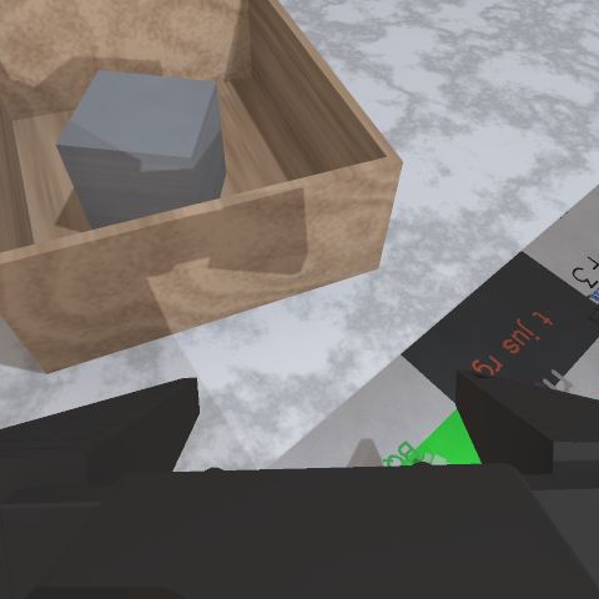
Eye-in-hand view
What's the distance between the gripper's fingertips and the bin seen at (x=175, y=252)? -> 85 millimetres
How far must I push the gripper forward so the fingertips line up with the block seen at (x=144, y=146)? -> 78 millimetres
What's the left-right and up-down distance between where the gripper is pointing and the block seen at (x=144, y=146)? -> 80 millimetres left, 83 millimetres up
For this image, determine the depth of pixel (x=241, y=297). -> 245 millimetres
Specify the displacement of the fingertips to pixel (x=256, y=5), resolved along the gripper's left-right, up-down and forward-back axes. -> 44 millimetres left, 175 millimetres up, 180 millimetres forward
